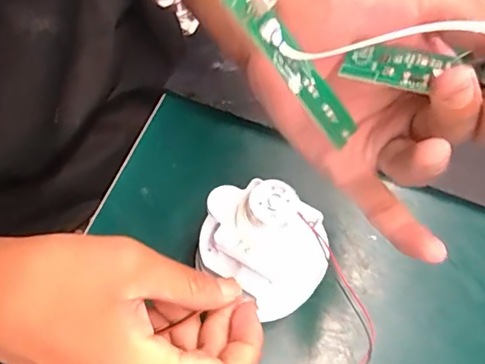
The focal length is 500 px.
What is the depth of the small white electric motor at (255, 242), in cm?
26.5
